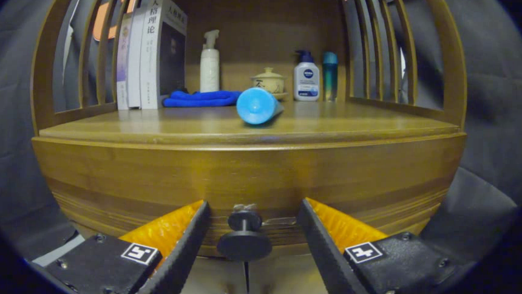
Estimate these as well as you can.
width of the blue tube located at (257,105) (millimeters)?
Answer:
33 millimeters
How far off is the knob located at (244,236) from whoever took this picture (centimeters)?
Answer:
10.2 centimeters
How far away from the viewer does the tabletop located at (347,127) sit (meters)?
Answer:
0.150 meters
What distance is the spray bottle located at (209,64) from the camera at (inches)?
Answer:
16.1 inches
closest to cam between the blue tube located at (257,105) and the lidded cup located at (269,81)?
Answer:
the blue tube
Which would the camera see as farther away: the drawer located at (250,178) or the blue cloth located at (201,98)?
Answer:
the blue cloth
